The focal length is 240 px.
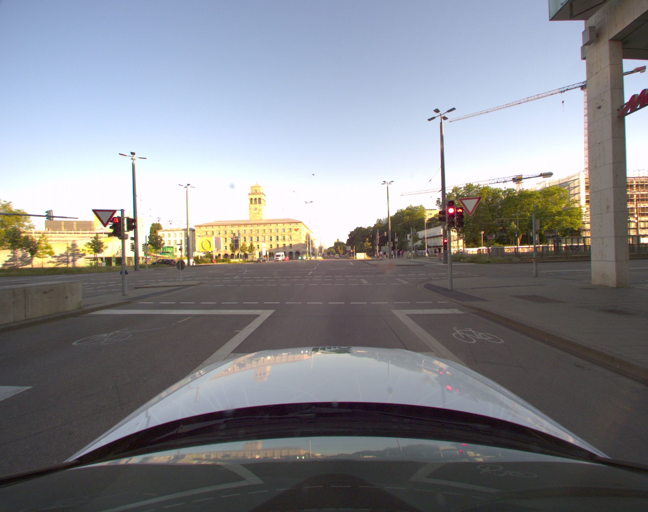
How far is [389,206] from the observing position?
4599cm

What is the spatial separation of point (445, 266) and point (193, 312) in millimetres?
20081

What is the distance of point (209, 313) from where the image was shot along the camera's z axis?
6526 millimetres

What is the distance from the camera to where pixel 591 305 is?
21.9ft

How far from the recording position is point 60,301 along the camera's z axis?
622 centimetres

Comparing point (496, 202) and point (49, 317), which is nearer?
point (49, 317)

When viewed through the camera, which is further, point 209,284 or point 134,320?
point 209,284

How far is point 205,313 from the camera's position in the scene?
21.5 ft

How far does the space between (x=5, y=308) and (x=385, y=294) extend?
997 cm

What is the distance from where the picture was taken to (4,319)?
16.8 feet

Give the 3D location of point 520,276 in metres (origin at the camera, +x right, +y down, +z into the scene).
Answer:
(10.66, 1.22, 13.43)

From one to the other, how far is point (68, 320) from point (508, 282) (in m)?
15.5

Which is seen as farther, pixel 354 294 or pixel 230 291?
pixel 230 291

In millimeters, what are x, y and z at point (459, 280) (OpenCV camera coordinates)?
(6890, 1349, 12749)

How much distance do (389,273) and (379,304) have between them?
416 inches

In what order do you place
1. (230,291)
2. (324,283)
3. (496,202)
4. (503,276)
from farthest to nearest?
(496,202) → (503,276) → (324,283) → (230,291)

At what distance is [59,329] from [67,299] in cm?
177

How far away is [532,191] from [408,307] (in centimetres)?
8107

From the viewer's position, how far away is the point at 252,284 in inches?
511

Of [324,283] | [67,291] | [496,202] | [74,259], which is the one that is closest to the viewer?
[67,291]

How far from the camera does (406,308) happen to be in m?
6.81

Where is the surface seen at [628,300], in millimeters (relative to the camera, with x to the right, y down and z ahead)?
(8663, 1305, 7002)

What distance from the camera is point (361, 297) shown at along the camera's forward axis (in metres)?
8.70
